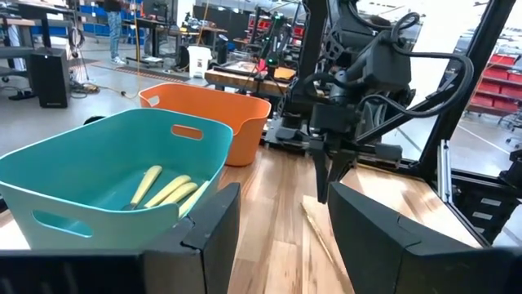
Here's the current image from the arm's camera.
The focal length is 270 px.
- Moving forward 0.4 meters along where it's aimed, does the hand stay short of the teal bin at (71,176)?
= no
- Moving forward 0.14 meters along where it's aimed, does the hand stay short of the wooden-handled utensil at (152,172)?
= yes
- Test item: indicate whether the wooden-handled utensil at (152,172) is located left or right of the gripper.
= left
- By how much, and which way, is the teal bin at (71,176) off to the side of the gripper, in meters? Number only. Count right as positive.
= -0.261
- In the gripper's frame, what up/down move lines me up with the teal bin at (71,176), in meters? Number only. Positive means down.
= 0.096
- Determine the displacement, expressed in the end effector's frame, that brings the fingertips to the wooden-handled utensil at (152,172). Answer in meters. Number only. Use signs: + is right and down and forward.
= [-0.207, 0.144, 0.330]
